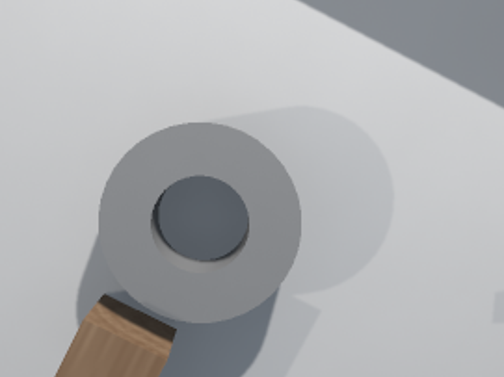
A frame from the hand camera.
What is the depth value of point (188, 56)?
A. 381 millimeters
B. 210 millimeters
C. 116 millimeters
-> B.
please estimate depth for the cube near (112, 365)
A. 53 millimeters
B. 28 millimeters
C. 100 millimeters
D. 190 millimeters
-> D.
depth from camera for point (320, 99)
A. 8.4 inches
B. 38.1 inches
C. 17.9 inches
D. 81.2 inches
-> A.
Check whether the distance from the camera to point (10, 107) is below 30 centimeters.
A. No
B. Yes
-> B.
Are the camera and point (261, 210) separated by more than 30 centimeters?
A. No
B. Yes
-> A.
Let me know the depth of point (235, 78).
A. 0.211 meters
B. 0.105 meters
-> A.
